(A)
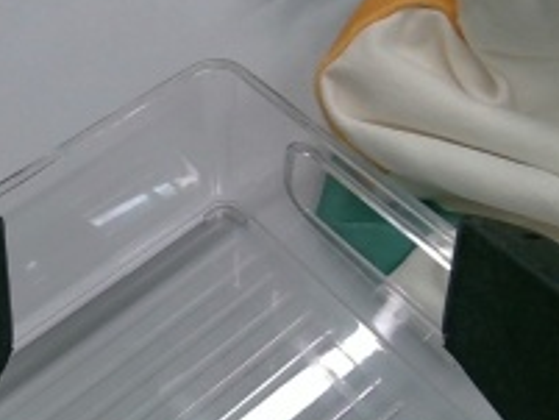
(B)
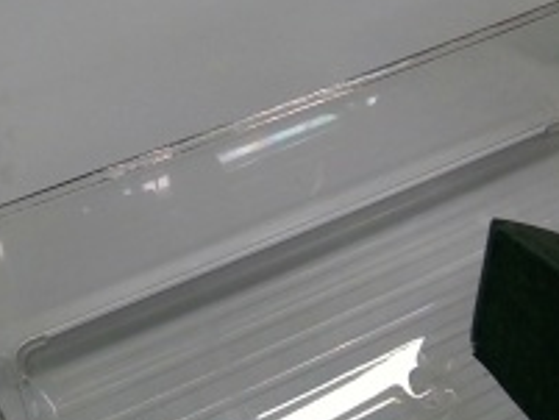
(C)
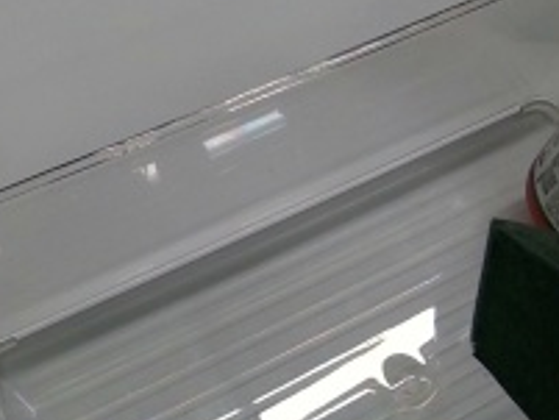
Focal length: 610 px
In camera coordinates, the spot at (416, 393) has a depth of 21 centimetres.
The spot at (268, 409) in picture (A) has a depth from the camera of 20 centimetres.
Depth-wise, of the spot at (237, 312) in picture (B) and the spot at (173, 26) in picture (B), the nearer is the spot at (237, 312) in picture (B).
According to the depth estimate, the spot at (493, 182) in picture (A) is 20 centimetres from the camera.
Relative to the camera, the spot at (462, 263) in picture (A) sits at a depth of 10 centimetres.
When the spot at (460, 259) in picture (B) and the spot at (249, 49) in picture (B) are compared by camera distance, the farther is the spot at (249, 49) in picture (B).
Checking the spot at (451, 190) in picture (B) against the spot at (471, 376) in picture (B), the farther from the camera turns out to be the spot at (451, 190) in picture (B).
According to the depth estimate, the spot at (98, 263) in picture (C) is 22 centimetres from the camera.
